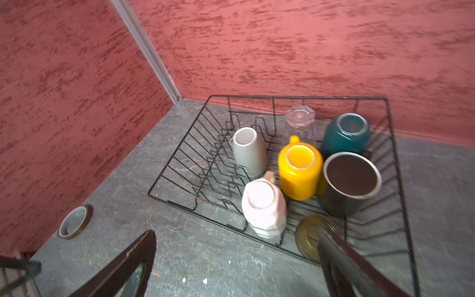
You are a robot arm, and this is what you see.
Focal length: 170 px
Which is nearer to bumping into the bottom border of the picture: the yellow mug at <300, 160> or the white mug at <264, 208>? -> the white mug
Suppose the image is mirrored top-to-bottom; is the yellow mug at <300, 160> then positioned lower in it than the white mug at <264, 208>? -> yes
